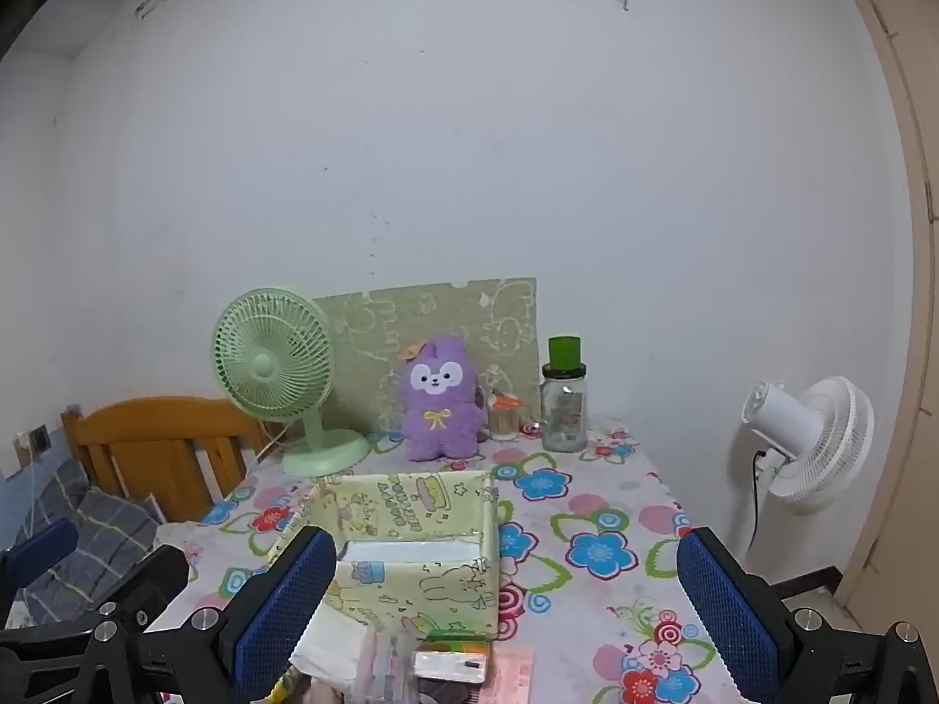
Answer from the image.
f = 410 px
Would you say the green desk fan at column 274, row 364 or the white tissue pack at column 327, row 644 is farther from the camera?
The green desk fan.
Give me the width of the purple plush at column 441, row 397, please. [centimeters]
~13.5 cm.
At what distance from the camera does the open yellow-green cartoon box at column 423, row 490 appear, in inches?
~17.3 in.
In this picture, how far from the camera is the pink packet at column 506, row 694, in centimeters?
~26.7 cm.
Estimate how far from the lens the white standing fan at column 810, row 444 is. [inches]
~24.5 in.
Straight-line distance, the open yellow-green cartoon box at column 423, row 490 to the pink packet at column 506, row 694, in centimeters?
~23.7 cm.
